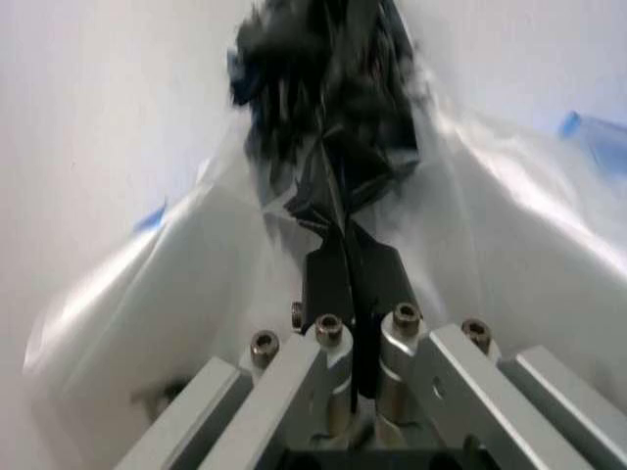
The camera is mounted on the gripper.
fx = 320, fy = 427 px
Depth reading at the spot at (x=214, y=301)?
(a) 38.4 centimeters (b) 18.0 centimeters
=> (b)
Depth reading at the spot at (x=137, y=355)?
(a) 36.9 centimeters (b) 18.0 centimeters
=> (b)
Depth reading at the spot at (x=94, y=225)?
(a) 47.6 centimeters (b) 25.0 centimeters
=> (b)
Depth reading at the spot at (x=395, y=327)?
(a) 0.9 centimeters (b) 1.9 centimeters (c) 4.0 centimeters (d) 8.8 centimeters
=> (d)
